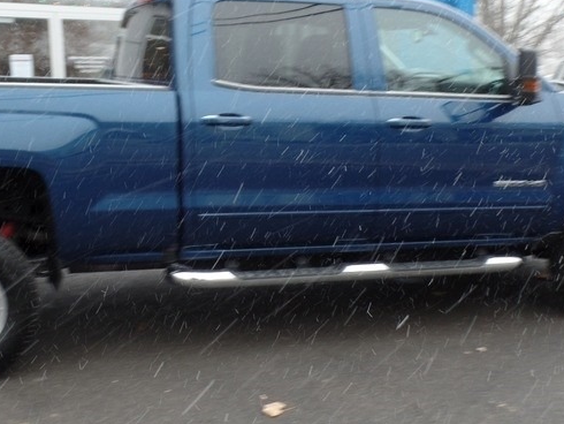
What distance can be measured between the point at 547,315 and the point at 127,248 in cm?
289

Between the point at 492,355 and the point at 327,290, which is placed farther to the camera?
the point at 327,290

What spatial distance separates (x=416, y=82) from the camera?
5.30 meters

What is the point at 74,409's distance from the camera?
404cm

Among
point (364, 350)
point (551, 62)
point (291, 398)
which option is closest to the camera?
point (291, 398)

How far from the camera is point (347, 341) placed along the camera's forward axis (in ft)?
17.0

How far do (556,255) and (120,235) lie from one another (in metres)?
2.89

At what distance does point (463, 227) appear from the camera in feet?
17.6

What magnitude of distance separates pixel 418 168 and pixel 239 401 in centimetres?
186

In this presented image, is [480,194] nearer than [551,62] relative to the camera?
Yes

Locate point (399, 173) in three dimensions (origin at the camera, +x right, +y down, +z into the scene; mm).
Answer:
(695, -229, 5130)

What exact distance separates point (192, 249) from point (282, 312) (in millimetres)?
1264

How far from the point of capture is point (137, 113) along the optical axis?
449 centimetres

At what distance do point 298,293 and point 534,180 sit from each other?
6.32 feet

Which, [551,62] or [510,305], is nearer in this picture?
[510,305]

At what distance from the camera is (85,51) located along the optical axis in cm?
1366

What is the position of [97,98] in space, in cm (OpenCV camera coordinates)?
(-98, -60, 442)

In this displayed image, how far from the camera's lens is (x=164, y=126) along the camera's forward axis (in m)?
4.55

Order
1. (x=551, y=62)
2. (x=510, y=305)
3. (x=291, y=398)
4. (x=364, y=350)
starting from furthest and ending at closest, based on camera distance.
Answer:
1. (x=551, y=62)
2. (x=510, y=305)
3. (x=364, y=350)
4. (x=291, y=398)

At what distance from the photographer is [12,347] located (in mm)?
4336

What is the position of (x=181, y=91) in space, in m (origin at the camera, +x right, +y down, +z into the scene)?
(-0.56, -0.67, 4.68)

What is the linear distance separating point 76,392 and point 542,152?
10.5 ft

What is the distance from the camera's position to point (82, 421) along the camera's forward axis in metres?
3.90
